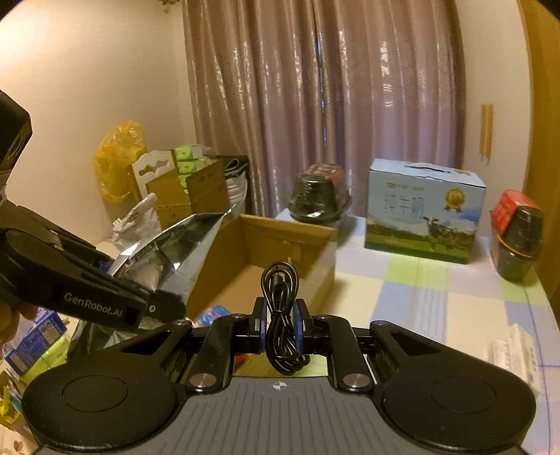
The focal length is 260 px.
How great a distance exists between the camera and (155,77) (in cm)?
146.1

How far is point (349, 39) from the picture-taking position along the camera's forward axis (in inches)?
43.66

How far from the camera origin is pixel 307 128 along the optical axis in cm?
148.5

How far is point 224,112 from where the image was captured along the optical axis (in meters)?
1.685

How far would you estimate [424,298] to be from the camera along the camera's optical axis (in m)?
0.454

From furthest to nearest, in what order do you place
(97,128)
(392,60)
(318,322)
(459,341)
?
(97,128) > (392,60) > (459,341) > (318,322)

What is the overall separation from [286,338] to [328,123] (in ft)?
4.859

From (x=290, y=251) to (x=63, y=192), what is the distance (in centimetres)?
142.0

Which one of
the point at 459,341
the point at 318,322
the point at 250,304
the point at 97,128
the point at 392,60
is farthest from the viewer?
the point at 97,128

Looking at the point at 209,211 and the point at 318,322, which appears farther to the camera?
the point at 209,211

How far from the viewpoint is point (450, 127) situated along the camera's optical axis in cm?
109.2

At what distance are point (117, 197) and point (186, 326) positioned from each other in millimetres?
1552

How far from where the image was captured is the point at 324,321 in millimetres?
98

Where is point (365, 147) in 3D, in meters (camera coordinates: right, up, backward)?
(0.510, 0.562, -1.418)

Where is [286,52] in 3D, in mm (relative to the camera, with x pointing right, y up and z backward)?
(48, 1156, -1284)

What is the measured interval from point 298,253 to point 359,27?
1423 millimetres

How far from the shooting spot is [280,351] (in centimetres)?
11.6

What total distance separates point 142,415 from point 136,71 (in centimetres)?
198.0

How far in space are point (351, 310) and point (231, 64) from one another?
5.617 ft

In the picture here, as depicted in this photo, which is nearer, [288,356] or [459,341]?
[288,356]

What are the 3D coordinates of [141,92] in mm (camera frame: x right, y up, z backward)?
(-947, 1028, -1399)

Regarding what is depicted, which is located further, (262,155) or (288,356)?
(262,155)

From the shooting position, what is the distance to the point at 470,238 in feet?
1.587
